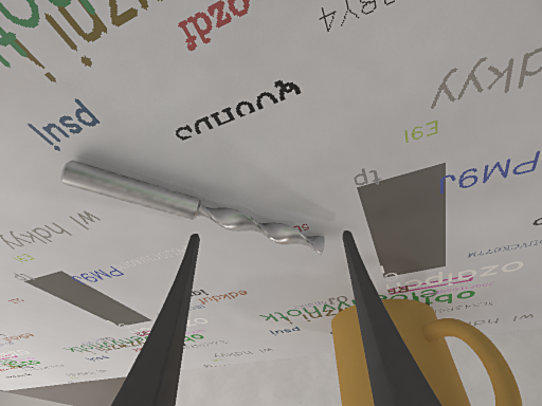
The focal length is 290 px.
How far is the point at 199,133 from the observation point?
102 mm

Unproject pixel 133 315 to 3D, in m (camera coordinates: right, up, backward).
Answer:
(-0.103, -0.085, -0.218)

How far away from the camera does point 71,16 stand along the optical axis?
76mm

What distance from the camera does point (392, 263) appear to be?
16.2cm

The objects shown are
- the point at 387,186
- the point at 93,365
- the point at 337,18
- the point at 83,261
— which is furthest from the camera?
the point at 93,365

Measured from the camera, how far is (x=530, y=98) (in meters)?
0.091

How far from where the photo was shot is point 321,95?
91mm

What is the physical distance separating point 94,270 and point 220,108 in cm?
13.5

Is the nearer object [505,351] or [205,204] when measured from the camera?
[205,204]

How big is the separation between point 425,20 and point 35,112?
0.122 metres

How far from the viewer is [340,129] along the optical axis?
10.0cm

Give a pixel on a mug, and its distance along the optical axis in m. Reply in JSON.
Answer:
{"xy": [423, 352], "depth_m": 0.170}

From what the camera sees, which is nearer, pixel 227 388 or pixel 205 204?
pixel 205 204

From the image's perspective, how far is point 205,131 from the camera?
101 millimetres

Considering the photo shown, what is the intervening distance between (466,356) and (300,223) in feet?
1.638

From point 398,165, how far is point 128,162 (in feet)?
0.340

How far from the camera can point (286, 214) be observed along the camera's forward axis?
132 millimetres

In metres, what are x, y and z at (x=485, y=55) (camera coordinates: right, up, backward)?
(0.061, 0.042, -0.082)
